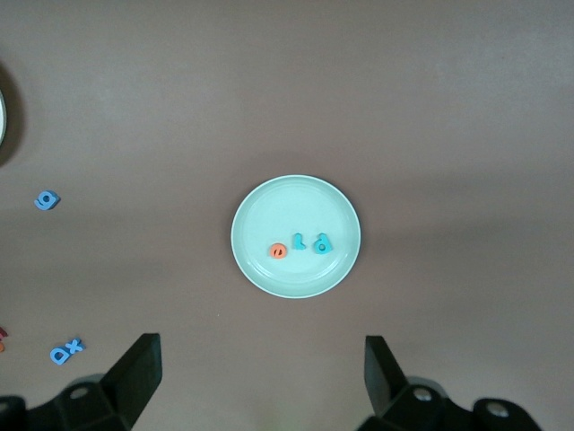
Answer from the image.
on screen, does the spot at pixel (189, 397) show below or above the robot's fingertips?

below

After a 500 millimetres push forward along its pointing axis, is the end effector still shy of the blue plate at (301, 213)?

nope

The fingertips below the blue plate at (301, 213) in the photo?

yep

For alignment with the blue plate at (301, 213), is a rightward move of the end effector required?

yep

